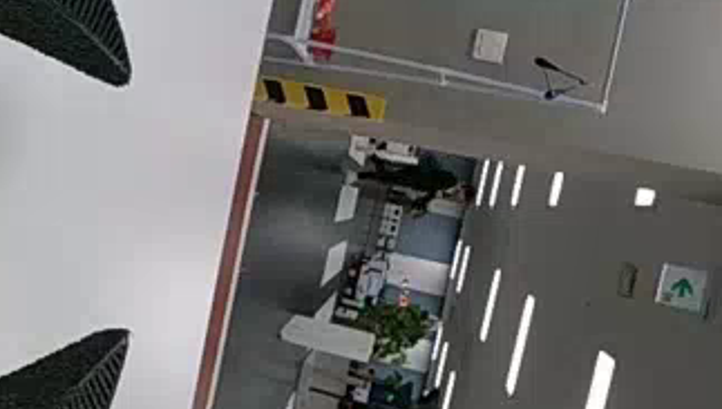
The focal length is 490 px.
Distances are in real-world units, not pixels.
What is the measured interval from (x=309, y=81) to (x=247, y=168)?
974mm

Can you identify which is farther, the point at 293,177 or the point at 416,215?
the point at 416,215

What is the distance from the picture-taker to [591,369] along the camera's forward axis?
158.94 inches

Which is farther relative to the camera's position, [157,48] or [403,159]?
[403,159]

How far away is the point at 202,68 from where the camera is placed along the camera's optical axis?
40.0cm

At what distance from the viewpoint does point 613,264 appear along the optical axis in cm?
410.2

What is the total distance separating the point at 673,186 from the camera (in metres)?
2.31

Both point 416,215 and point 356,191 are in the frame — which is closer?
point 356,191

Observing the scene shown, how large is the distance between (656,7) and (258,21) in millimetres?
1963

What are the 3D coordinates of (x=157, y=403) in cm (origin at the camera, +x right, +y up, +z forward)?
(-19.6, -19.2, 44.9)

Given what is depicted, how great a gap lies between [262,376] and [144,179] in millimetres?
4415

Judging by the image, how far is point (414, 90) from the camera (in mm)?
2015

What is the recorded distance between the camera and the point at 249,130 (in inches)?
109.60

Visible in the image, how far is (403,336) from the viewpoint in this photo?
9012 millimetres

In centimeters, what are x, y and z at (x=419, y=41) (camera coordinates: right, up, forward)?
(23.4, 67.3, 201.9)

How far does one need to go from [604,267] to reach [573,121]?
109.61 inches

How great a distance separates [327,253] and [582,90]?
4950 millimetres

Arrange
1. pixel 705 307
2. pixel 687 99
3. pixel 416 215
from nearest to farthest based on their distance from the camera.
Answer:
1. pixel 687 99
2. pixel 705 307
3. pixel 416 215

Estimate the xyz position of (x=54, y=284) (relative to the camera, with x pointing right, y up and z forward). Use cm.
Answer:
(-18.5, -4.9, 27.7)

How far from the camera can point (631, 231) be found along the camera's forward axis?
3934mm

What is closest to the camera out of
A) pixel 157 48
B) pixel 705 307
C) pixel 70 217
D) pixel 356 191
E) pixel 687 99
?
pixel 70 217

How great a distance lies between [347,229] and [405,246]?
21.787 feet

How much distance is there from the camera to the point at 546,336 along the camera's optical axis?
17.452 feet
